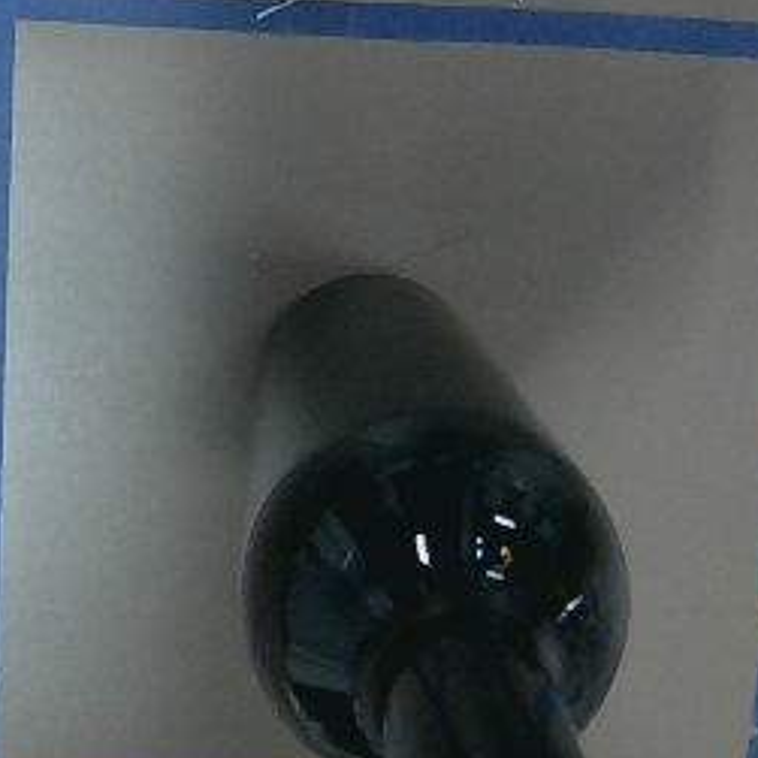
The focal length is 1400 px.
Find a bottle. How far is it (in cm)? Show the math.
Position in the image: (436, 572)
Endpoints: (252, 648), (625, 618)
Apparent size = √((625 − 252)² + (648 − 618)²) = 374 px
True size ≈ 6.9 cm
Distance from the camera = focal length × true size / apparent size = 1400 × 6.9 / 374 = 25.8 cm
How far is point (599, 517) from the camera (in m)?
0.259
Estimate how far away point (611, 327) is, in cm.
40.3
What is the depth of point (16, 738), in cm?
43.0
